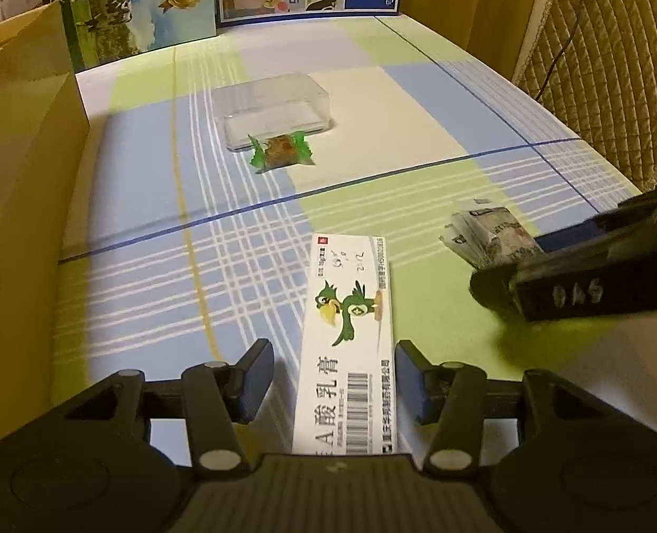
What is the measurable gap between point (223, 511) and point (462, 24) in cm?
91.1

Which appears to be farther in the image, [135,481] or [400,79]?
[400,79]

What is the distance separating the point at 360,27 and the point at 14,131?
0.469 metres

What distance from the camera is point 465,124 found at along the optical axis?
32.9 centimetres

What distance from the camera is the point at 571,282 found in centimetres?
11.5

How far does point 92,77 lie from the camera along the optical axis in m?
0.370

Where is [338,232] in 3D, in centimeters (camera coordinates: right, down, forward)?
(0.6, -2.1, 23.9)

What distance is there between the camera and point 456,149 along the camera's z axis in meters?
0.302

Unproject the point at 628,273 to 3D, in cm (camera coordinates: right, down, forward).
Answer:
(9.1, 0.3, 9.4)

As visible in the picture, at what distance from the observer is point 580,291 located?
0.113m

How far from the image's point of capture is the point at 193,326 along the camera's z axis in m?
0.194

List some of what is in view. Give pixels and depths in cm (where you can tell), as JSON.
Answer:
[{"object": "transparent case", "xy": [273, 109]}, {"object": "white carton", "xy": [351, 340], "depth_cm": 15.6}]

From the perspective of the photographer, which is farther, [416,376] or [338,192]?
[338,192]

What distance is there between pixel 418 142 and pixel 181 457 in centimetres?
27.9

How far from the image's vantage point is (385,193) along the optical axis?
26.2 centimetres

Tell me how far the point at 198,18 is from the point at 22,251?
39.5 centimetres

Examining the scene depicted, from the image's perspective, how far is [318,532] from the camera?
4.6 cm

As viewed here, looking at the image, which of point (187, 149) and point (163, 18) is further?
point (163, 18)
